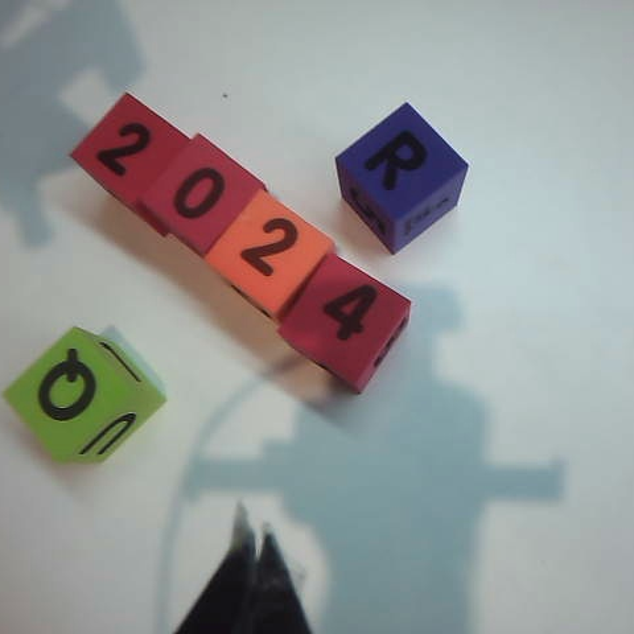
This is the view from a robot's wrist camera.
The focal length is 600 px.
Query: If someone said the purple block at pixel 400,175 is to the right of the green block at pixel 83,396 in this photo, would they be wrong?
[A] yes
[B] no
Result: B
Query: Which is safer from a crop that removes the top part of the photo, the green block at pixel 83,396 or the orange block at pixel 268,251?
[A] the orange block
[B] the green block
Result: B
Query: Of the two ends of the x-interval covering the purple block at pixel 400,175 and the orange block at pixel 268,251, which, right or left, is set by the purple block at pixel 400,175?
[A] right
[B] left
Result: A
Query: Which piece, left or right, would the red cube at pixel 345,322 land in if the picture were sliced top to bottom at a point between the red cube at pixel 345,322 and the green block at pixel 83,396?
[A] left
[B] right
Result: B
